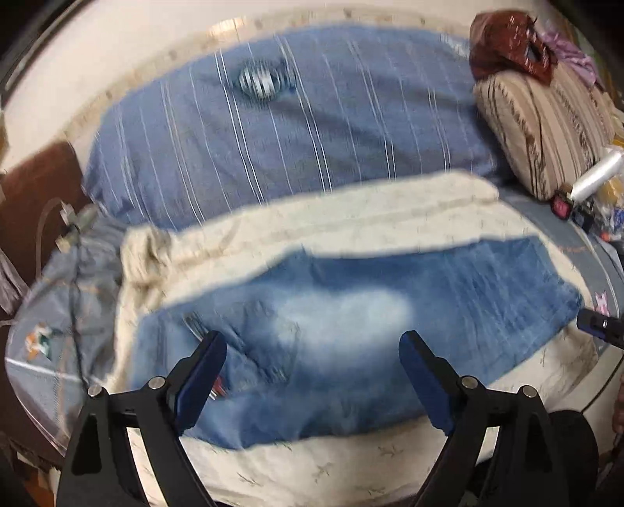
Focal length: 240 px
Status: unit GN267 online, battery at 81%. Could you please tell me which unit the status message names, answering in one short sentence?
The status message names unit GN267.

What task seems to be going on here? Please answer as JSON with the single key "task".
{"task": "handling or folding a garment"}

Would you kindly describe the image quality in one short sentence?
The image is somewhat soft and lacking in fine detail, but the main items are still easy to make out.

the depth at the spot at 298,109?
Approximately 43.4cm

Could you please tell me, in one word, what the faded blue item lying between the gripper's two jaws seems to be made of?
Denim

